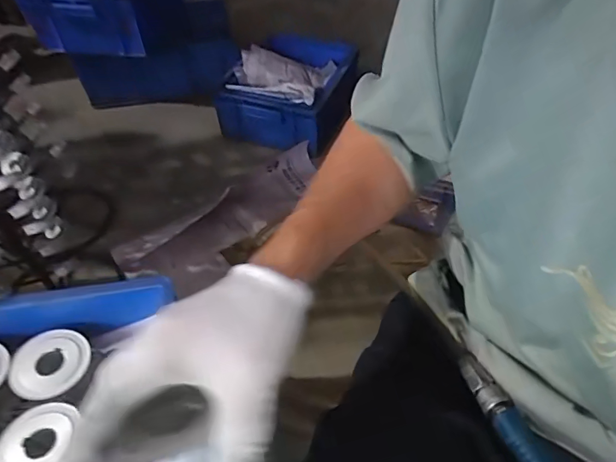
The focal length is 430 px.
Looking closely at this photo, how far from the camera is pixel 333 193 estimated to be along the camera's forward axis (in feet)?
1.072

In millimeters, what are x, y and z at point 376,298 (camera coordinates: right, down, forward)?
(145, 144, 873)

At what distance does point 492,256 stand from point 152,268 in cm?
76.3

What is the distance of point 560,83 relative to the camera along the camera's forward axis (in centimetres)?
19.2

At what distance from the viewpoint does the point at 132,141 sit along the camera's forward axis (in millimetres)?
1204

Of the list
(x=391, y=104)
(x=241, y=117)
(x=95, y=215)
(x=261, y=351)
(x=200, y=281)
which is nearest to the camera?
(x=261, y=351)

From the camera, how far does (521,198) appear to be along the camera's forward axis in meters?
0.243

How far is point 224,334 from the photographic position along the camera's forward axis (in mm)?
237

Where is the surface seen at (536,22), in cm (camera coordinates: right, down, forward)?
(10.1, -9.1, 18.7)

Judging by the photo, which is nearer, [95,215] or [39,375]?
[39,375]

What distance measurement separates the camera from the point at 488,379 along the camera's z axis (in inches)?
13.23

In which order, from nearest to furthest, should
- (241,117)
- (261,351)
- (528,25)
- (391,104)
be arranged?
1. (528,25)
2. (261,351)
3. (391,104)
4. (241,117)

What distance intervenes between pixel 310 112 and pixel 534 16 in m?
0.964

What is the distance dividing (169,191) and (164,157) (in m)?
0.119

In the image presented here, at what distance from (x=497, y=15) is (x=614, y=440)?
0.294 meters

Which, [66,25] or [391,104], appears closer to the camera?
[391,104]

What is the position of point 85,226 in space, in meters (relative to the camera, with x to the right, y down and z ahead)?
(-0.487, -0.005, 1.004)

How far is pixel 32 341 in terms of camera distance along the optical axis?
53.6 cm

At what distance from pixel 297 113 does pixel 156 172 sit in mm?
383

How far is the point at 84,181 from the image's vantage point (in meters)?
1.072

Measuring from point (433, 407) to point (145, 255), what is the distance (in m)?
0.705

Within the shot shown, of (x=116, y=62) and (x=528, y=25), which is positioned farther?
(x=116, y=62)

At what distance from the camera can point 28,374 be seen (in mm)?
513
